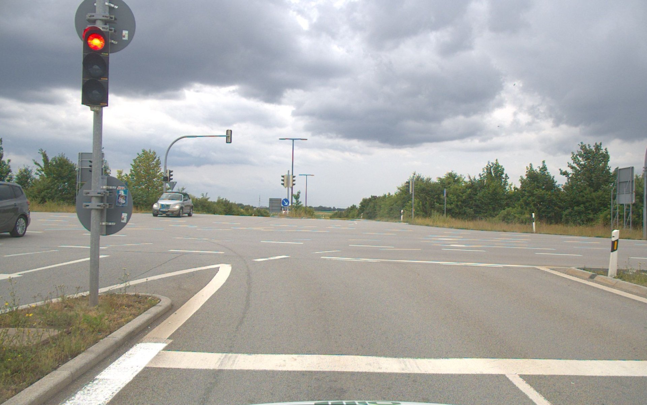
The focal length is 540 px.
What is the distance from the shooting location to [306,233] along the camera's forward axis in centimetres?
2272

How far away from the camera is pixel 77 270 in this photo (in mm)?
10600

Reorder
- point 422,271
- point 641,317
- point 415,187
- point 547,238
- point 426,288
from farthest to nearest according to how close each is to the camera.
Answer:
point 415,187 → point 547,238 → point 422,271 → point 426,288 → point 641,317

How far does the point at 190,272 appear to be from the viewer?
10.5 m

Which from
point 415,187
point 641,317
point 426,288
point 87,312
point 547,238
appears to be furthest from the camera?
point 415,187

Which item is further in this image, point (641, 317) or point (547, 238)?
point (547, 238)

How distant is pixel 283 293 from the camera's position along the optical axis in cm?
881

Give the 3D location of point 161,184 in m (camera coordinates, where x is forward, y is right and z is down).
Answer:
(48.85, -14.99, -1.30)

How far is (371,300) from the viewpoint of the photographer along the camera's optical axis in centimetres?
841

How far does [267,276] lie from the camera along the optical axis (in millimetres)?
10441

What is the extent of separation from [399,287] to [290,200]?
31650 millimetres

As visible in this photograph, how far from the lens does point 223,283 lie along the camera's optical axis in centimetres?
955

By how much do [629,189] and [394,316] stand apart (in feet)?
96.8

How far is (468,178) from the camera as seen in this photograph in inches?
1929

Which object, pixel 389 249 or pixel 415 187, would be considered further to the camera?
pixel 415 187

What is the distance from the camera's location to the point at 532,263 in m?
14.0

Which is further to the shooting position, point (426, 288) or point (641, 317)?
point (426, 288)

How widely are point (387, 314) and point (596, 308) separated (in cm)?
328

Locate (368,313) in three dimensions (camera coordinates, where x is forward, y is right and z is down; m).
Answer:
(7.51, 0.55, 1.50)

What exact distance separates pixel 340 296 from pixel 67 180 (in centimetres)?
4266

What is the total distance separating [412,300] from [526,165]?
133 ft

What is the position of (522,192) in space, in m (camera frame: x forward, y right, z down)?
(45.64, 16.21, -0.54)

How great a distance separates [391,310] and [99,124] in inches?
180
